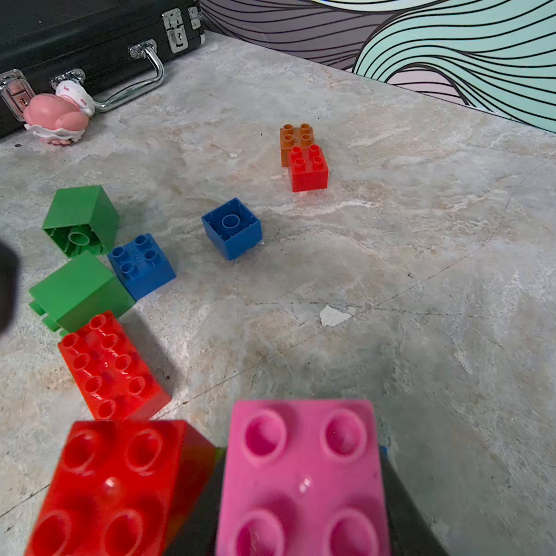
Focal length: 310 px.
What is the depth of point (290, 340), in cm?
20.0
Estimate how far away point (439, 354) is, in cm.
19.9
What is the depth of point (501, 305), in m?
0.22
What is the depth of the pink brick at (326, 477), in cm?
6.3
